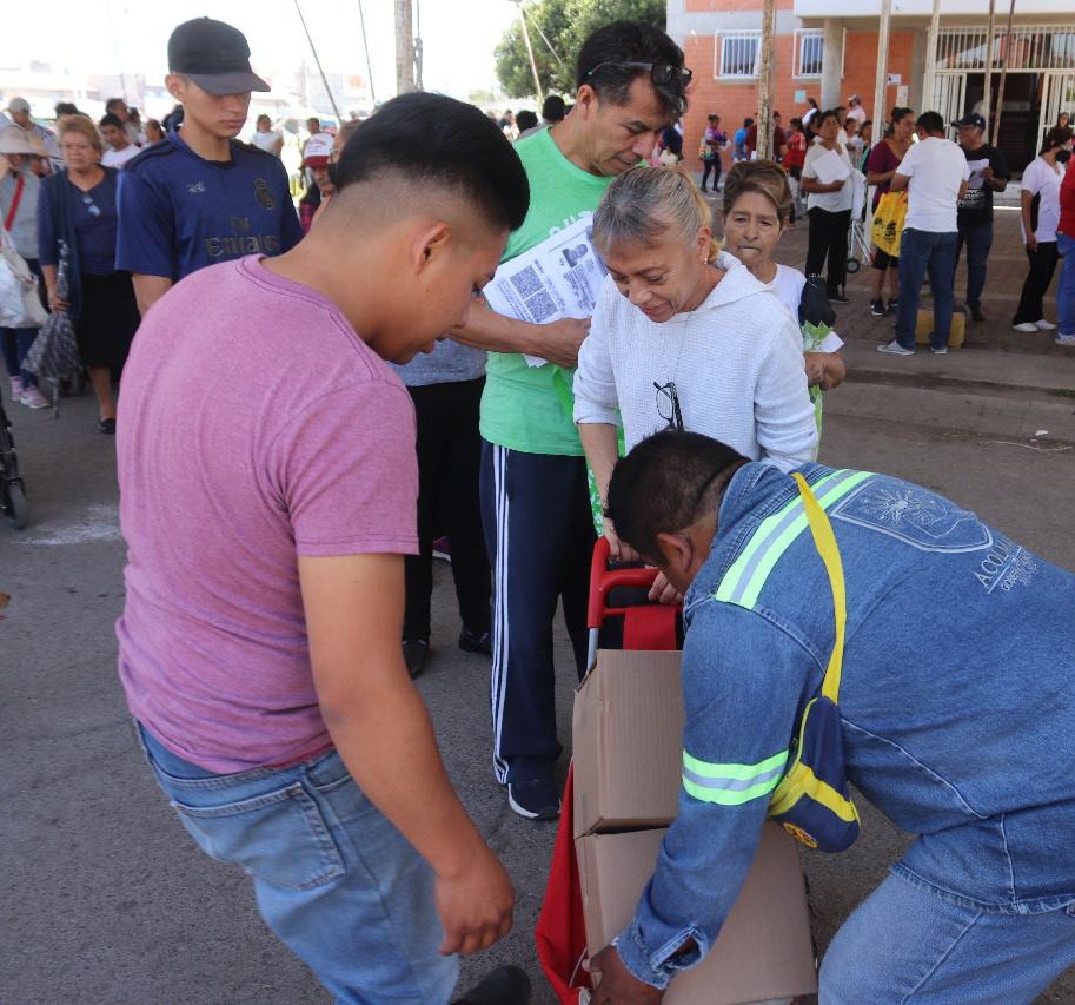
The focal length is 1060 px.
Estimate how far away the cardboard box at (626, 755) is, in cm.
201.6
